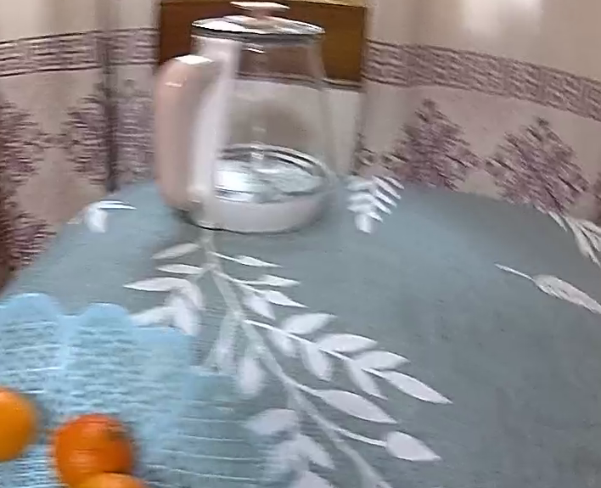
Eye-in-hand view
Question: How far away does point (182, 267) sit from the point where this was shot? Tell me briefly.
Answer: Estimated at 39.6 centimetres.

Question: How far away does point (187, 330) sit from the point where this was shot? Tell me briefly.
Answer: Estimated at 32.5 centimetres.

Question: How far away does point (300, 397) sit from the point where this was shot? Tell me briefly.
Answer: Estimated at 28.6 centimetres.

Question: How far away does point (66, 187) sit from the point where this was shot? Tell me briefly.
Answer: Estimated at 64.8 centimetres.

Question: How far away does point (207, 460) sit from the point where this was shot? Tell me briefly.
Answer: Estimated at 20.7 centimetres.

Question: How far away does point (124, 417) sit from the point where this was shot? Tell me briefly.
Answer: Estimated at 23.5 centimetres.

